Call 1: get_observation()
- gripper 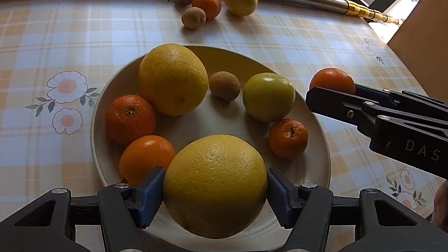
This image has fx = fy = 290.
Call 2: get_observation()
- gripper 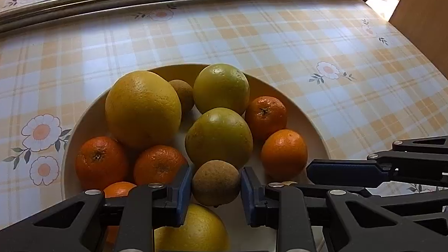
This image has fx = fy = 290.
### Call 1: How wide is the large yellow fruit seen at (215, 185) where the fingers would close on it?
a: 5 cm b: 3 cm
a

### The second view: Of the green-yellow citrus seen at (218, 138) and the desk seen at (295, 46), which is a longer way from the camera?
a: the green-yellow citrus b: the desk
b

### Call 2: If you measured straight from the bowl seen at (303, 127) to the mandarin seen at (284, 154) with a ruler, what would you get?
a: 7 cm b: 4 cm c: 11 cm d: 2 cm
b

